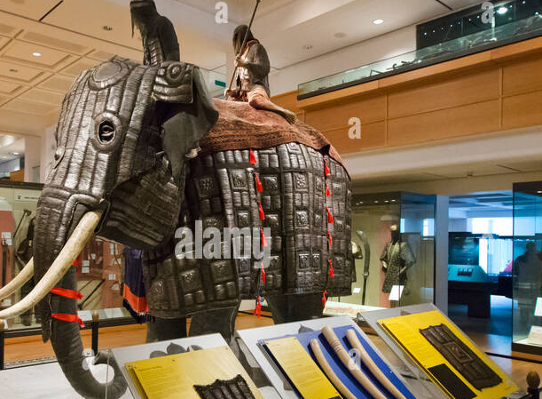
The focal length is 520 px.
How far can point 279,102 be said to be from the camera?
845 cm

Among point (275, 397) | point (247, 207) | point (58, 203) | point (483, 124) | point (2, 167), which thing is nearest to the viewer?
point (58, 203)

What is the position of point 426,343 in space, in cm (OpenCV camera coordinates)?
(88, 83, 299)

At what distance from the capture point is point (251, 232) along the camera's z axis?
237 cm

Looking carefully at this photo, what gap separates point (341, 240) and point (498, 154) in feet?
12.4

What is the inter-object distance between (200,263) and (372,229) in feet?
20.1

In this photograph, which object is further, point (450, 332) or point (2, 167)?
point (2, 167)

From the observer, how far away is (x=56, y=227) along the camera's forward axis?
1816mm

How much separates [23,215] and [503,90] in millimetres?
6015

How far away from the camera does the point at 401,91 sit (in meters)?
7.06

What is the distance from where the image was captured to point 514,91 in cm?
613

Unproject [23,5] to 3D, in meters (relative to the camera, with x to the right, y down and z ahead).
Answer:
(-3.18, -2.42, 6.86)

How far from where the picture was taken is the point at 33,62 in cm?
887

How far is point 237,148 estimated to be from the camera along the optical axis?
2.44 metres

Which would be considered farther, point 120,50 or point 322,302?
point 120,50

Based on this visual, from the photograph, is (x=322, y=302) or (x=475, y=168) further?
(x=475, y=168)

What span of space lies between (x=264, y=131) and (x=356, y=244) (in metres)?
5.83

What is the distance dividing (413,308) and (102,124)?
89.3 inches

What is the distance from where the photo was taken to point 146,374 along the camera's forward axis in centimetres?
166

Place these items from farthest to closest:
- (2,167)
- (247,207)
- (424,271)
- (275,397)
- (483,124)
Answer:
(2,167) → (424,271) → (483,124) → (275,397) → (247,207)

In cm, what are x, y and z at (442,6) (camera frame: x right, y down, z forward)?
(228, -254, 790)

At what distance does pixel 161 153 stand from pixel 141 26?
27.8 inches

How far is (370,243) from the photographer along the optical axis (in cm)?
817
